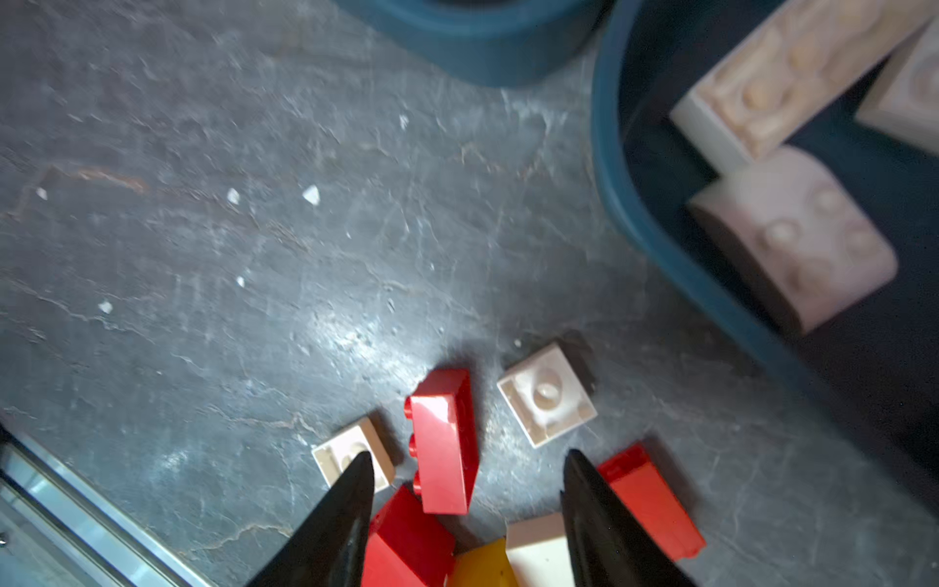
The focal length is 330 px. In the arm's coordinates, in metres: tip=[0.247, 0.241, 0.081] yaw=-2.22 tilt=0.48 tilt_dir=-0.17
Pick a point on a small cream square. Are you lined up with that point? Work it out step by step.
Small cream square: pixel (546, 394)
Going straight down, the gripper lands at: (493, 388)
Offset right in the image ≈ 0.025 m
Offset up in the image ≈ 0.004 m
Image right, in the arm's axes = (cos(yaw), sin(yaw)) = (cos(-2.22), sin(-2.22)) = (-0.605, -0.797)
Image up, in the arm's axes = (-sin(yaw), cos(yaw)) = (0.797, -0.605)
Move = offset right × image right + offset up × image up = 0.025 × (-0.605, -0.797) + 0.004 × (0.797, -0.605) = (-0.012, -0.022) m
Goal = tip + move = (0.247, 0.241) + (-0.012, -0.022) = (0.235, 0.219) m
Length of the move = √((-0.012)² + (-0.022)²) = 0.025 m
Lined up (within 0.02 m)? 0.025 ≥ 0.02, so no
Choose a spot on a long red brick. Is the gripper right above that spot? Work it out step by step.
Long red brick: pixel (441, 441)
Going straight down, the gripper lands at: (493, 388)
Offset right in the image ≈ -0.017 m
Offset up in the image ≈ -0.012 m
Image right, in the arm's axes = (cos(yaw), sin(yaw)) = (cos(-2.22), sin(-2.22)) = (-0.605, -0.797)
Image up, in the arm's axes = (-sin(yaw), cos(yaw)) = (0.797, -0.605)
Move = offset right × image right + offset up × image up = -0.017 × (-0.605, -0.797) + (-0.012) × (0.797, -0.605) = (0.001, 0.021) m
Goal = tip + move = (0.247, 0.241) + (0.001, 0.021) = (0.248, 0.262) m
Length of the move = √(0.001² + 0.021²) = 0.021 m
Lined up (within 0.02 m)? 0.021 ≥ 0.02, so no
